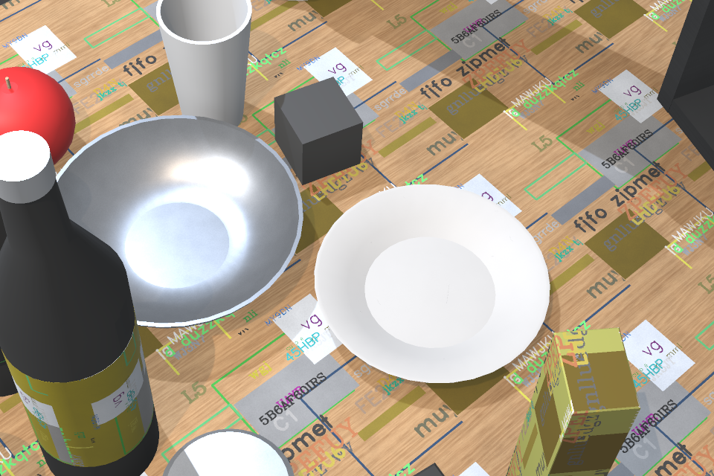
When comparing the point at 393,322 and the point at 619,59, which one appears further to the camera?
the point at 619,59

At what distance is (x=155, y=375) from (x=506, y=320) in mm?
247

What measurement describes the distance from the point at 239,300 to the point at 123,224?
117mm

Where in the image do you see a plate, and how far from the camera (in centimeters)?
(431,283), 89.8 centimeters

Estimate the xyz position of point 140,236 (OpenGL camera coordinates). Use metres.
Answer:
(-0.158, 0.001, -0.911)

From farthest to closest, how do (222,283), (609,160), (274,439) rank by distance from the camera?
(609,160) → (222,283) → (274,439)

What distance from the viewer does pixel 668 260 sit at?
36.31 inches

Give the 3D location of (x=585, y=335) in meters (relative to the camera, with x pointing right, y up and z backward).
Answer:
(0.121, -0.052, -0.657)

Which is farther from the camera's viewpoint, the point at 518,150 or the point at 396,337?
the point at 518,150

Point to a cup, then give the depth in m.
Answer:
(209,63), 0.891 m

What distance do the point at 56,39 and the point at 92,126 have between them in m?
0.10

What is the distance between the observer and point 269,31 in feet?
3.41

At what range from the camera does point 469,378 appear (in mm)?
836

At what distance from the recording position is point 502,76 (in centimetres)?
102.0

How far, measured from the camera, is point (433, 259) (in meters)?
0.91

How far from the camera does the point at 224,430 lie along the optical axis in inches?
31.27

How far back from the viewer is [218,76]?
907mm

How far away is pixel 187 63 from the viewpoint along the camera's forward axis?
2.934 ft

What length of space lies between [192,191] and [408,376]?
227mm
